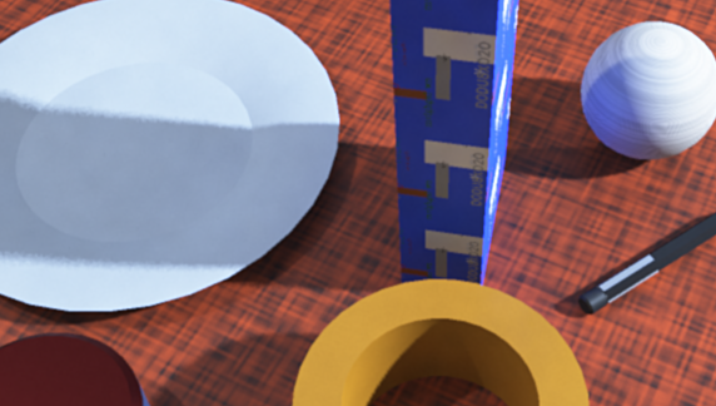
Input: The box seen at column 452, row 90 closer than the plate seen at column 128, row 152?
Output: yes
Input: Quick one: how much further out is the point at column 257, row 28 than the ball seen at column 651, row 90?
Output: 10.4 centimeters
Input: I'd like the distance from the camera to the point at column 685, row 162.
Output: 53.7 centimeters
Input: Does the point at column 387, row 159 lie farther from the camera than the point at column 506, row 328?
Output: yes
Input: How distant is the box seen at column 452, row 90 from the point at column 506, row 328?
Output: 10.1 centimeters
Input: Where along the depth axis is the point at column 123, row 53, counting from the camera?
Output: 59.8 centimeters
